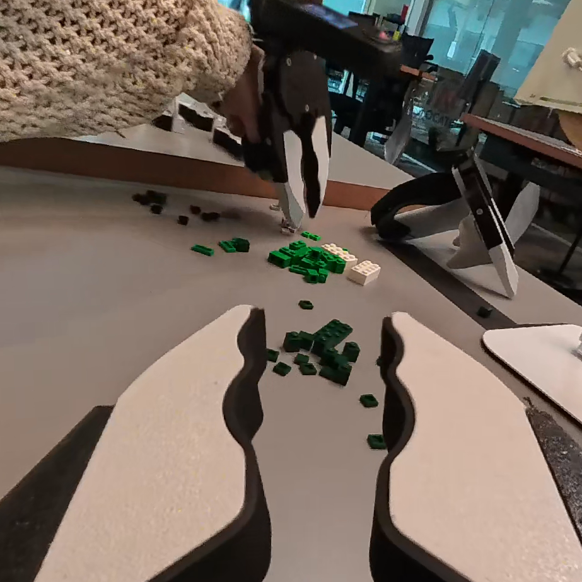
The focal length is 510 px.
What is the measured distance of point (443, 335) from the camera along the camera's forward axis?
38.6 centimetres

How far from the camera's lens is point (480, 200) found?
1.593ft

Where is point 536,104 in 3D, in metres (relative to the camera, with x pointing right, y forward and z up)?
(0.187, 0.388, 0.135)

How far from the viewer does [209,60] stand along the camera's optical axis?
39.8 centimetres

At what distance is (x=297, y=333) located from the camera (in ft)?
1.023

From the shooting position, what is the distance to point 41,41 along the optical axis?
0.327m

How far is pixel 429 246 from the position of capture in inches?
22.91

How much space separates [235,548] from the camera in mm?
66

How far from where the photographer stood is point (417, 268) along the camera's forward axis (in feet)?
1.662

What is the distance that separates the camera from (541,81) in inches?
15.38
